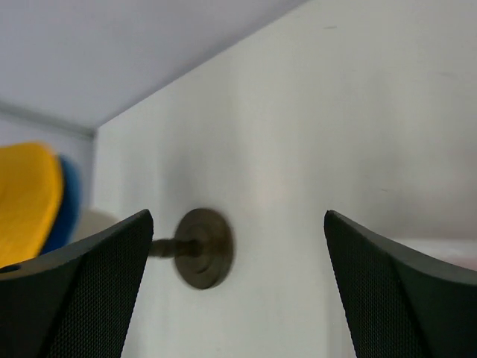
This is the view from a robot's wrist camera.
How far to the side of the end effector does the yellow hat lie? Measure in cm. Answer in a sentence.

Centering the tool tip on the yellow hat calls for a sideways translation of 23.1 centimeters to the left.

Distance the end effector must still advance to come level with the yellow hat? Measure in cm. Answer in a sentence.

The remaining forward travel before the fingers are even with the yellow hat is 13.0 centimeters.

